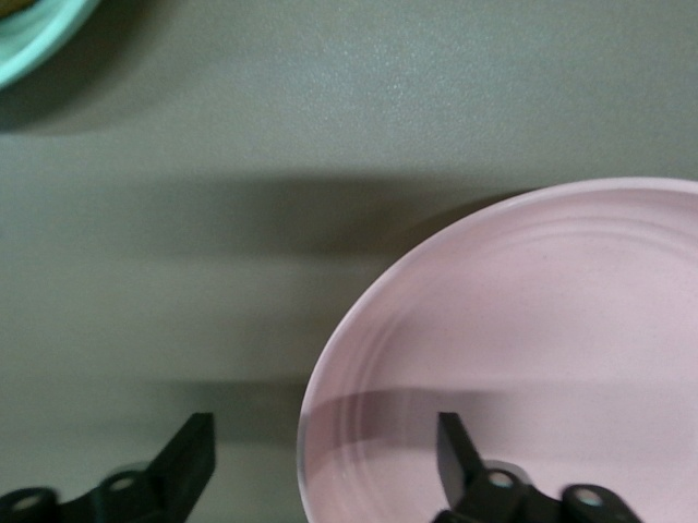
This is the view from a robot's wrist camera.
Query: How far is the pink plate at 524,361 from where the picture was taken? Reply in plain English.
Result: Close to 15.3 centimetres.
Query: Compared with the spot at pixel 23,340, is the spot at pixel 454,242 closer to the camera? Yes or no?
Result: Yes.
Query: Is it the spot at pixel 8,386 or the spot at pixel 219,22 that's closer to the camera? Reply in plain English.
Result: The spot at pixel 219,22, I think.
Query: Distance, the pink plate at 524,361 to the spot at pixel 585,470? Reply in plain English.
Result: I get 5.5 centimetres.
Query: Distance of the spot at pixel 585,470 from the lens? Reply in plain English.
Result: The depth is 16.4 centimetres.
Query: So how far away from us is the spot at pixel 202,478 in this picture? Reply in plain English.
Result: I'd estimate 14.1 centimetres.
